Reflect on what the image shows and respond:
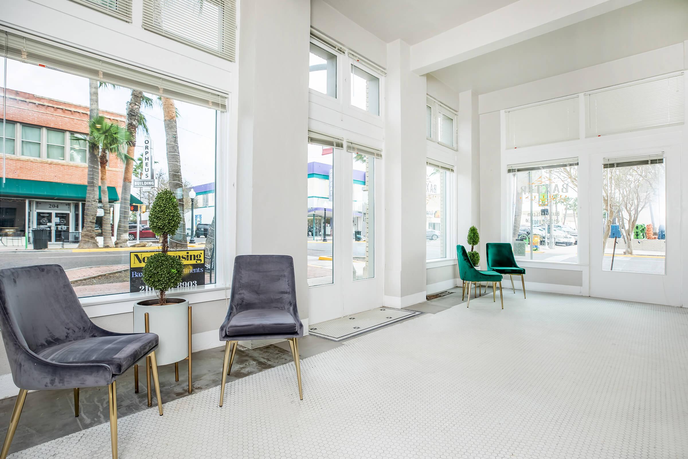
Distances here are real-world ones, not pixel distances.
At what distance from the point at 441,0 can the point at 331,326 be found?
13.8 feet

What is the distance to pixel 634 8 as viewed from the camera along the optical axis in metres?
4.35

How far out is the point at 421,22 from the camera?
189 inches

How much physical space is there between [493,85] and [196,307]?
658 centimetres

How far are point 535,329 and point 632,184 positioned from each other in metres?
3.49

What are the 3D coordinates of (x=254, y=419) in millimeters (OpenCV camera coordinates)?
(-532, 1137, 2102)

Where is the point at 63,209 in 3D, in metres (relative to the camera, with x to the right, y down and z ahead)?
(-2.13, -0.15, 2.68)

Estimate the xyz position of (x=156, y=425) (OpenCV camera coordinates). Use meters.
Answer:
(-1.08, 1.13, 2.03)

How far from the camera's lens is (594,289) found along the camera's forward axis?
6.02m

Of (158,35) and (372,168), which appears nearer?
(158,35)

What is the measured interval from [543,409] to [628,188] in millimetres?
5163

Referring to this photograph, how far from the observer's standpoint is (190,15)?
3.27 metres

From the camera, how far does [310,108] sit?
4.29 metres

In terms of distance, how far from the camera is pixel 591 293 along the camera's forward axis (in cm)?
605

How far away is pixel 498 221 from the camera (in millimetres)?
7055

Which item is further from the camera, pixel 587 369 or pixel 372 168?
pixel 372 168

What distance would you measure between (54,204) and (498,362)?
381cm

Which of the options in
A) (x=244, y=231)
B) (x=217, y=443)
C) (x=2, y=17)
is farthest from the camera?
(x=244, y=231)

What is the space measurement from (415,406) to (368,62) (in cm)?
453

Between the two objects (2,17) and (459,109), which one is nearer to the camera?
(2,17)

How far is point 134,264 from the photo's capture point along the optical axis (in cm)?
303

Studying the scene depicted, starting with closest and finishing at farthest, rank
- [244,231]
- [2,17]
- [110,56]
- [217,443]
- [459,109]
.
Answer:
[217,443]
[2,17]
[110,56]
[244,231]
[459,109]

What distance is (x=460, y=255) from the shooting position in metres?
5.50
